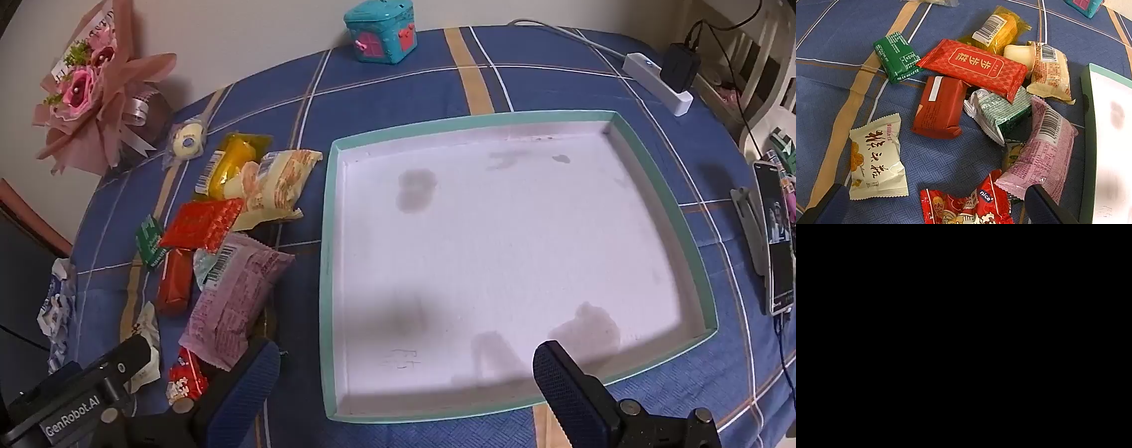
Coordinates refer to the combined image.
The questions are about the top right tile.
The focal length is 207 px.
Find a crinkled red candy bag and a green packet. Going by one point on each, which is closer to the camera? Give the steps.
Crinkled red candy bag: pixel (966, 218), depth ≈ 15.1 cm
Green packet: pixel (896, 56), depth ≈ 24.8 cm
Depths: 15.1 < 24.8
Closer: crinkled red candy bag
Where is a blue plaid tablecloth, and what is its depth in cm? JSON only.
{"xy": [802, 104], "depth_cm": 26.3}
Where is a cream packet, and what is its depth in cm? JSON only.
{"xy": [877, 161], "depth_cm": 20.4}
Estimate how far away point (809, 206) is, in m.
0.203
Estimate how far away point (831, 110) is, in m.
0.252
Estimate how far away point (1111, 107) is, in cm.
22.1
